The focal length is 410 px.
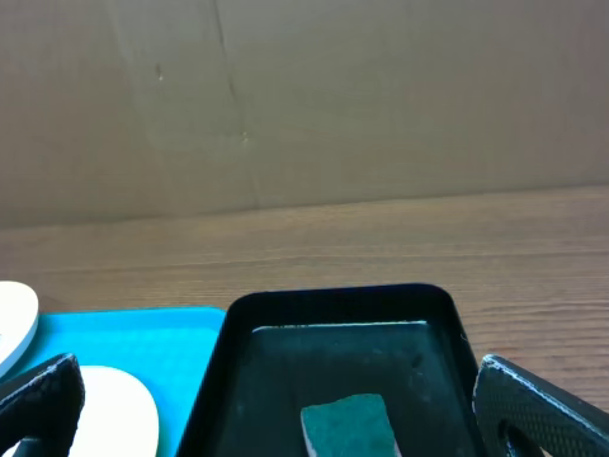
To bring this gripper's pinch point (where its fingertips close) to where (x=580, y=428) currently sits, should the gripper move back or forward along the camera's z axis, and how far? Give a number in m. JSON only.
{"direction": "back", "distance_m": 0.029}

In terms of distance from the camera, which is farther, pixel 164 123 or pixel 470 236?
pixel 164 123

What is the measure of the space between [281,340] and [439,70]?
38.7 centimetres

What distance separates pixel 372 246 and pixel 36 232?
1.908 feet

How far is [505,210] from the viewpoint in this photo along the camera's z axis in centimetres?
54.3

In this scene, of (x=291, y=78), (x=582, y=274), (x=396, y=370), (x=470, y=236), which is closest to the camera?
(x=396, y=370)

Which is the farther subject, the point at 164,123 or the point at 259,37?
the point at 164,123

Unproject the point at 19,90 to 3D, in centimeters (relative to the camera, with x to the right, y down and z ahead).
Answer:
(-44.2, -21.4, 60.4)

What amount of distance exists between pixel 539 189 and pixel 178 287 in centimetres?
49.9

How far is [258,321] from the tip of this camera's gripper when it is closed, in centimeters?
28.9

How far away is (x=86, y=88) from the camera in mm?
587

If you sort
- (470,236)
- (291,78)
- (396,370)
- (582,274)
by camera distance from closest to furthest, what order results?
(396,370) → (582,274) → (470,236) → (291,78)

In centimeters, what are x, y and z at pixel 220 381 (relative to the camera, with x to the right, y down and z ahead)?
(-6.5, 11.8, 31.4)

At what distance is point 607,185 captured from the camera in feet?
1.856

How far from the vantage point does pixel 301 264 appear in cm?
48.7

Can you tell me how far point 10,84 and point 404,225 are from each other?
625 millimetres

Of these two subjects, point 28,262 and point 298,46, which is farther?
point 28,262

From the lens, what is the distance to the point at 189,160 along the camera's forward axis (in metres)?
0.626

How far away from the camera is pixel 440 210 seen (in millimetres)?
567

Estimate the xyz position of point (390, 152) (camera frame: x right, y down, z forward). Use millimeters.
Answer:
(119, -106, 585)

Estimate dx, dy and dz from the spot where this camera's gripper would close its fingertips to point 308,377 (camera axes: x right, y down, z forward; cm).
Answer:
(1.0, 8.4, 23.2)

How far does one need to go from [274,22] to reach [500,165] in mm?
357

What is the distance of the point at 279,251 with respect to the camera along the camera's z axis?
1.702 feet

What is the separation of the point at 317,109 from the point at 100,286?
0.366m

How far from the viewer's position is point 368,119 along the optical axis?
1.854ft

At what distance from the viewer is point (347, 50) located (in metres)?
0.524

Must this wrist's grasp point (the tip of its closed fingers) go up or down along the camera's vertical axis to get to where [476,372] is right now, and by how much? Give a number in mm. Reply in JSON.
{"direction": "down", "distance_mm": 59}
